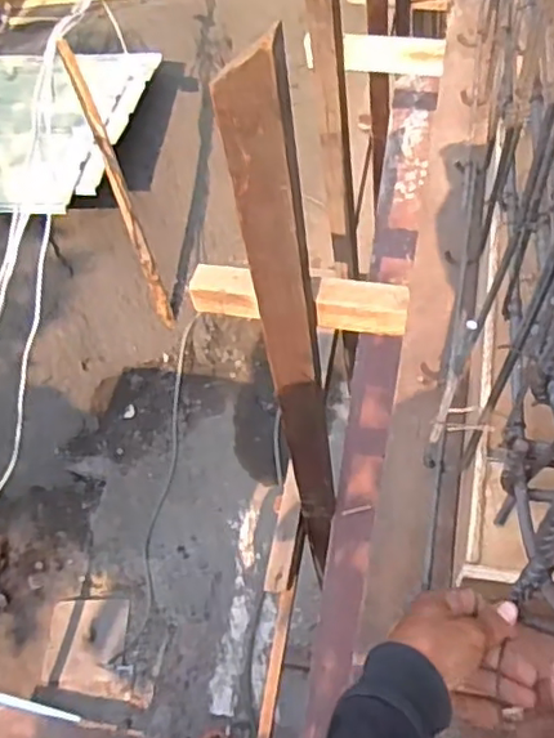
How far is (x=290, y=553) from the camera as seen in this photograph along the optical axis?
1586 mm

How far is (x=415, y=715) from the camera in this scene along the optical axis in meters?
0.42

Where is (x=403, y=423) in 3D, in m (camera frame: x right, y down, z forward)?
(0.140, 0.058, 0.787)

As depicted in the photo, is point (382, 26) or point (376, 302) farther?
point (382, 26)

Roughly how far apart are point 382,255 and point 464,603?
1.46m

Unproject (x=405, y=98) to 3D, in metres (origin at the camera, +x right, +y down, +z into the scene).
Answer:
(0.397, -0.838, 2.162)

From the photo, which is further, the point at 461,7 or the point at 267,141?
the point at 461,7

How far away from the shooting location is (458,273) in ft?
2.81

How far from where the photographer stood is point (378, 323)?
3.447 feet

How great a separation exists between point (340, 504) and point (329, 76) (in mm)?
889

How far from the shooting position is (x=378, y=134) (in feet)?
7.05

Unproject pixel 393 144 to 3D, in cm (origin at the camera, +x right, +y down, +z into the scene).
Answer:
(35.1, -67.5, 211.1)

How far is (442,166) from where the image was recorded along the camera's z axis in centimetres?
98.3

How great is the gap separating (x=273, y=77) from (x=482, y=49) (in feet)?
1.77

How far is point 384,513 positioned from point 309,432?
55.0 centimetres

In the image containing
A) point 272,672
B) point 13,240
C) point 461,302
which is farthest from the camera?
point 13,240

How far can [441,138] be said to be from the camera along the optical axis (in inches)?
40.72

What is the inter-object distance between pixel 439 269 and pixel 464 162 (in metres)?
0.16

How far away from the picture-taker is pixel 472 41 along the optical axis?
109.6cm

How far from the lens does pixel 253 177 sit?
2.550 ft

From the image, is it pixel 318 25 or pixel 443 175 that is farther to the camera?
pixel 318 25

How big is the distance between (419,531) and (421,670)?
0.30 metres

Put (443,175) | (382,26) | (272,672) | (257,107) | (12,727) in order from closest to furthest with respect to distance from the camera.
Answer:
(12,727) → (257,107) → (443,175) → (272,672) → (382,26)
